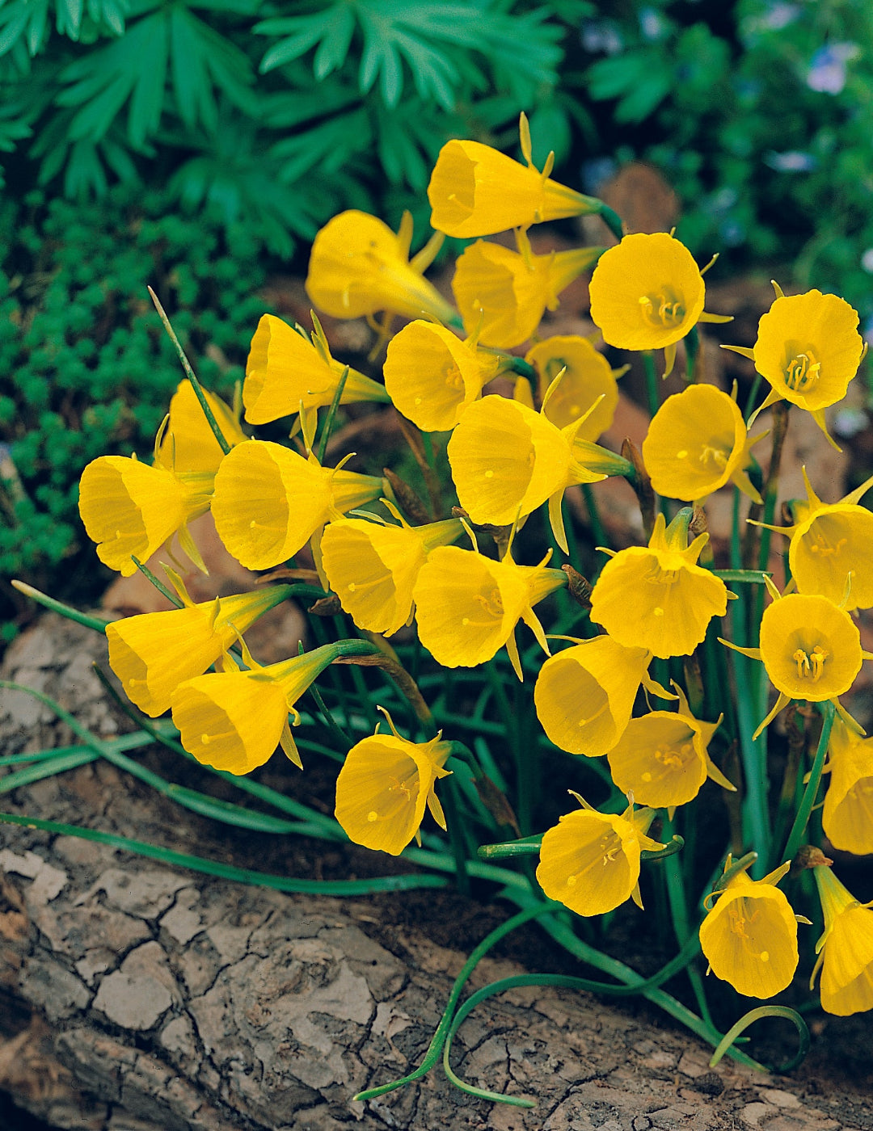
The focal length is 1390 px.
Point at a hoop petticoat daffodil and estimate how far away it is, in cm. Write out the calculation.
Position in the image: (521, 461)
Endpoints: (449, 455), (627, 473)
Size in pixels = sqrt((627 - 449)^2 + (473 - 455)^2) = 179 px
Physical size: about 3.4 cm
Distance = focal length * physical size / size in pixels = 1390 * 3.4 / 179 = 26.4 cm
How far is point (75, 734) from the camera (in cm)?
35.8
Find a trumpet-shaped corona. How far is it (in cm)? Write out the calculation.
Position in the image: (280, 501)
Endpoints: (214, 515), (379, 478)
Size in pixels = sqrt((379 - 214)^2 + (515 - 478)^2) = 169 px
Physical size: about 3.3 cm
Distance = focal length * physical size / size in pixels = 1390 * 3.3 / 169 = 27.1 cm
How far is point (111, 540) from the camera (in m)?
0.289
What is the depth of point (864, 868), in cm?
34.2
